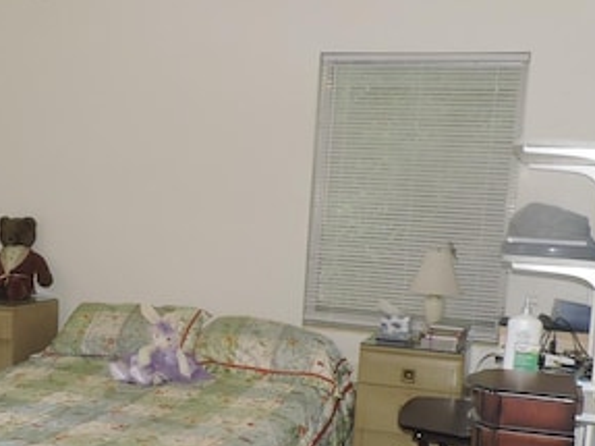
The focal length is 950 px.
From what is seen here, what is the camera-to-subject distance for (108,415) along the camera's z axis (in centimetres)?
347

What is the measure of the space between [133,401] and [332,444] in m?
0.90

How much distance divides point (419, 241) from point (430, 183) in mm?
273

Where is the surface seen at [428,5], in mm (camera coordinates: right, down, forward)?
(580, -978, 4563)

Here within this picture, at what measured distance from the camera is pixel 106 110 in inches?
195

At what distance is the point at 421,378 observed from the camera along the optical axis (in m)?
4.07

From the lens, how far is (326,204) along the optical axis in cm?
471

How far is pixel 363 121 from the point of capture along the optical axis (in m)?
4.67

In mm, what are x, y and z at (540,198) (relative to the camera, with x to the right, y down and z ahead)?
(1079, -101, 4476)

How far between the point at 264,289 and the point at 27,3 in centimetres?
197

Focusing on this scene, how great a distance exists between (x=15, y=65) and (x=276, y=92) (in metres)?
1.46

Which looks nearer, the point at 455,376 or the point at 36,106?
the point at 455,376

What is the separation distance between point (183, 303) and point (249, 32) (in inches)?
54.3

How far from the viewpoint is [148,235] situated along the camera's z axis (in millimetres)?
4902

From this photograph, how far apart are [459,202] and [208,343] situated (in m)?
1.33

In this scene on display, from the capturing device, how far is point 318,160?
4.71 m

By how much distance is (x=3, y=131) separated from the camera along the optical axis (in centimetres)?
511

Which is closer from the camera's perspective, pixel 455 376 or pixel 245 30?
pixel 455 376

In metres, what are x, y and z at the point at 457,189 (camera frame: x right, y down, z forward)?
(0.73, -0.14, 4.56)

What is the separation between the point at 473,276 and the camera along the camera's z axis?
14.9 feet
